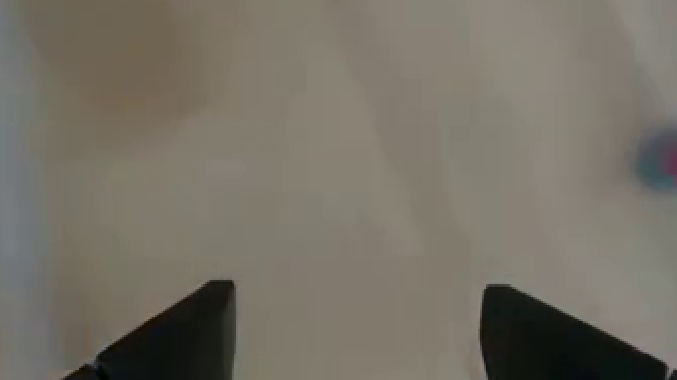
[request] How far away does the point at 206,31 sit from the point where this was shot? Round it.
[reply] 21 cm
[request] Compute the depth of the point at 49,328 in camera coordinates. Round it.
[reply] 20 cm
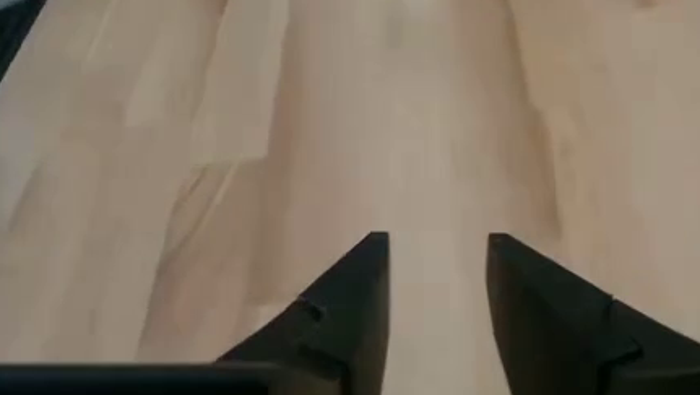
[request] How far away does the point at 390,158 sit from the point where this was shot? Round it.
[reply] 26 cm
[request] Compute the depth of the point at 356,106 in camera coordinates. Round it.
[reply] 29 cm
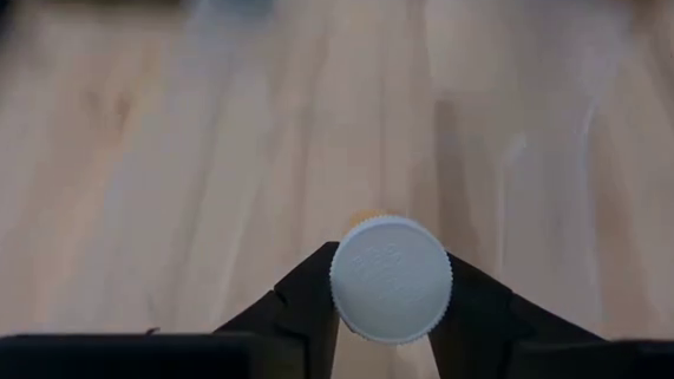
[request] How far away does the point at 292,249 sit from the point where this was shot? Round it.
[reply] 17 cm
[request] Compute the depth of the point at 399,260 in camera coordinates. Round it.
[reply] 8 cm
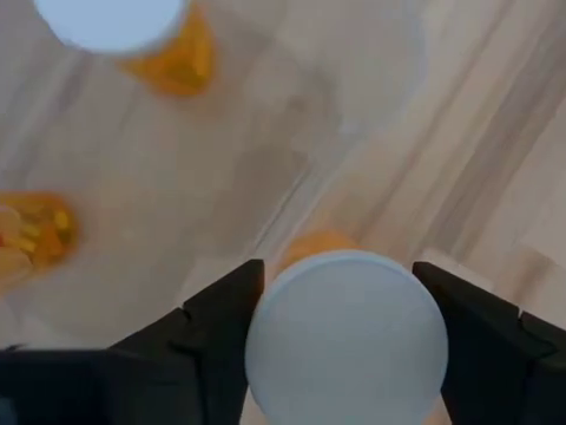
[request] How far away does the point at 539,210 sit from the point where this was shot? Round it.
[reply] 18 cm
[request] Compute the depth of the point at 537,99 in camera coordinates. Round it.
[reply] 18 cm
